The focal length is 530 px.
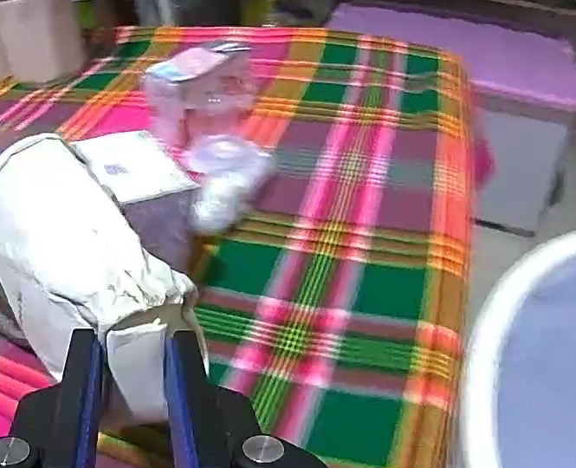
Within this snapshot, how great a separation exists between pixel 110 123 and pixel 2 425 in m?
0.259

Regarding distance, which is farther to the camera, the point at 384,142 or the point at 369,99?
the point at 369,99

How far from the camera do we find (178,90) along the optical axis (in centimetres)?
32.5

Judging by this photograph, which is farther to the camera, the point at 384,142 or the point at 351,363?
the point at 384,142

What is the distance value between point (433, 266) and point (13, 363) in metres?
0.208

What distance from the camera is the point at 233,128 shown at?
0.361 m

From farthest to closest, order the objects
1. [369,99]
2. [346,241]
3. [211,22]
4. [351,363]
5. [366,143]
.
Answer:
1. [211,22]
2. [369,99]
3. [366,143]
4. [346,241]
5. [351,363]

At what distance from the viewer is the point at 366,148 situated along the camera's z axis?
1.135 feet

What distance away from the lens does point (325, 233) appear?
0.286 metres

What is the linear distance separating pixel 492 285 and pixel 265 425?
82.6 cm

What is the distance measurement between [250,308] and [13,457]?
0.180 meters

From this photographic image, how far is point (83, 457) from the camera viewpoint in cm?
7.6

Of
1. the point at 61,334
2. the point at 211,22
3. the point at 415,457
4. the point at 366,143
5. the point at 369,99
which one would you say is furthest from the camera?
the point at 211,22

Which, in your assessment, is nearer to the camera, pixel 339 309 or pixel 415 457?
pixel 415 457

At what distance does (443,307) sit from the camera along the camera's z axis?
244 millimetres

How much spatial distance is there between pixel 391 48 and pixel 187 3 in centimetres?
80.9

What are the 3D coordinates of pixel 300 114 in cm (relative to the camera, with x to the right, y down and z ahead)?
(1.1, -8.5, 38.1)

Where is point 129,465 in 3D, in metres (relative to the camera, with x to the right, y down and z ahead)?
(-0.056, 0.089, 0.184)

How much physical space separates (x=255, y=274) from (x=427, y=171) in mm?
134

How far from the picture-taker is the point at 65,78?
0.455m

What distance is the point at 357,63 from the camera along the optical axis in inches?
17.57

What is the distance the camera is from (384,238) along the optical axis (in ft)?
0.922

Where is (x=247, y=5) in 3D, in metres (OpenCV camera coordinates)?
(-0.083, -0.604, 1.337)
